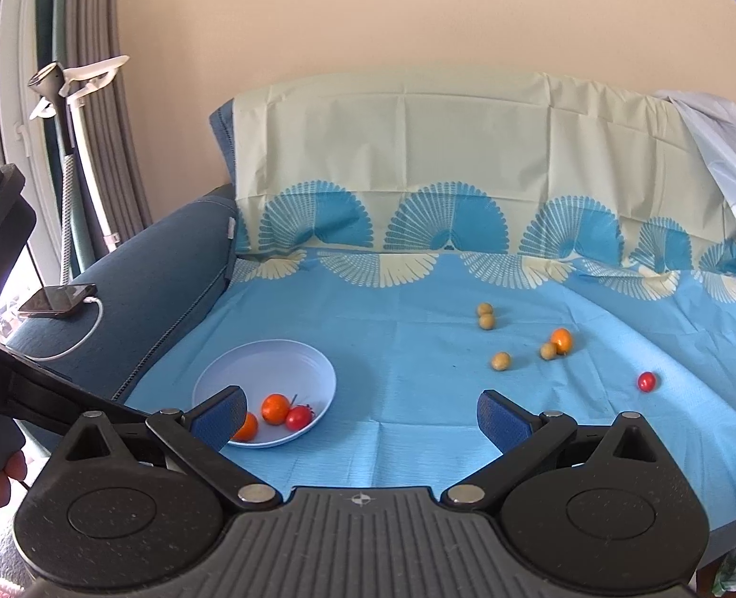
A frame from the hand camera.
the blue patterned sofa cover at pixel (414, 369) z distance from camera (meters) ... 0.495
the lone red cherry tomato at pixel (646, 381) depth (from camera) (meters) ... 0.387
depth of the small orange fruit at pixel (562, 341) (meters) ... 0.485
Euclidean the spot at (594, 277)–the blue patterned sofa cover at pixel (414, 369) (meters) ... 0.463
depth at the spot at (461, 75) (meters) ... 0.623
